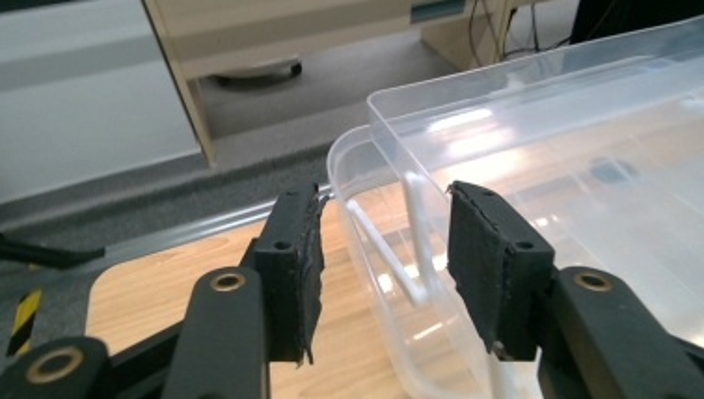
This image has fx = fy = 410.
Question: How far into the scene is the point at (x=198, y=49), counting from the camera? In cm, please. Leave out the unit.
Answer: 119.6

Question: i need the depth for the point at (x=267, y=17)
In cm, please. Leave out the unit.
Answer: 121.2

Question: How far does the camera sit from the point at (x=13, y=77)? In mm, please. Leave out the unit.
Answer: 1032

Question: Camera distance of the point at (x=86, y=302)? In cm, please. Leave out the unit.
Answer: 106.0

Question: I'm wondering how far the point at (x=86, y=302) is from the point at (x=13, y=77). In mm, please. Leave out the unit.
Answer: 623

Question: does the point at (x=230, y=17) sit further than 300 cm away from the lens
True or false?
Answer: false

